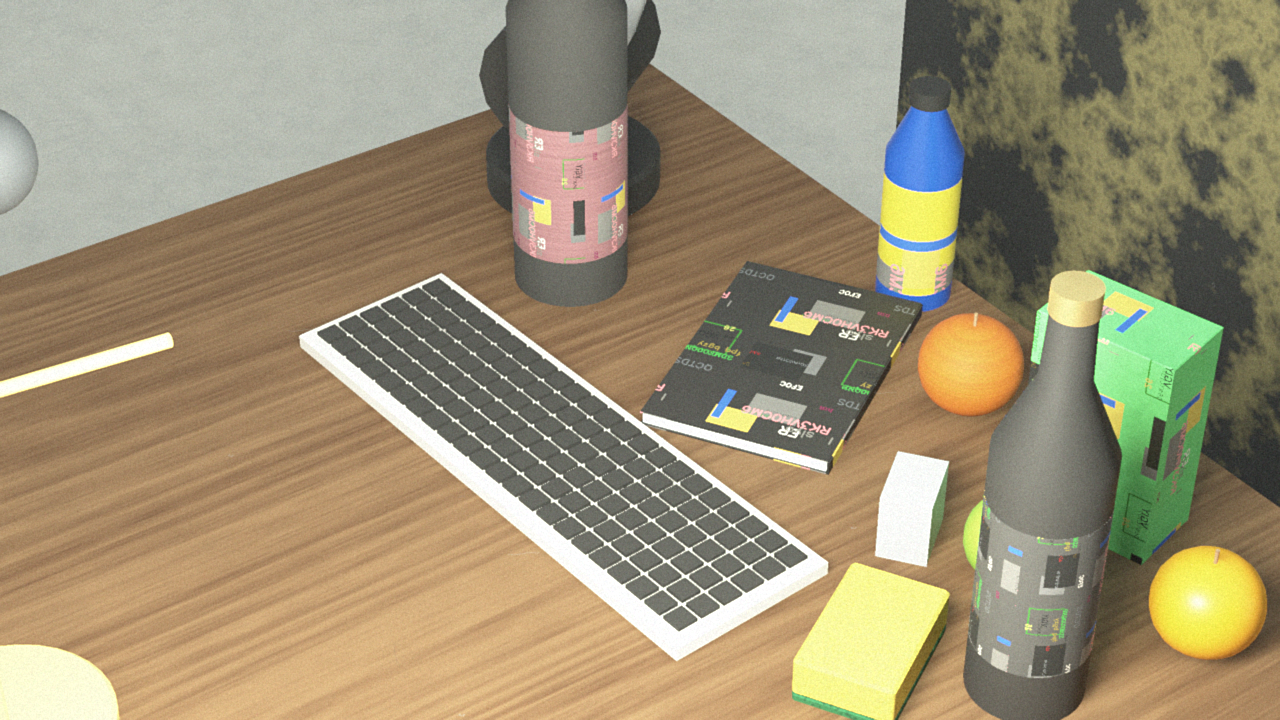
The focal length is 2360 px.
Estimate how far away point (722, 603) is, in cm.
151.3
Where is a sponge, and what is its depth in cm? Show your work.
Pixel: (870, 645)
Opposite edges: (819, 618), (922, 673)
Size in pixels = sqrt((922 - 819)^2 + (673 - 618)^2) = 117 px
True size ≈ 7.2 cm
Distance from the camera = focal length * true size / size in pixels = 2360 * 7.2 / 117 = 145.2 cm
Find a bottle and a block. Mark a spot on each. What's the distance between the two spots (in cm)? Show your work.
Bottle: pixel (921, 199), depth ≈ 174.0 cm
Block: pixel (911, 508), depth ≈ 154.1 cm
Offset in the image plane ≈ 21.7 cm
Depth offset = 174.0 - 154.1 = 19.9 cm
Straight-line distance = sqrt(offset in the image plane^2 + depth offset^2) = sqrt(21.7^2 + 19.9^2) = 29.4 cm
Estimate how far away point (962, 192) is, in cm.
233.1
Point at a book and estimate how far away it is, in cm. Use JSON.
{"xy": [783, 366], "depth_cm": 172.5}
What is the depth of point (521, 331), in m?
1.779
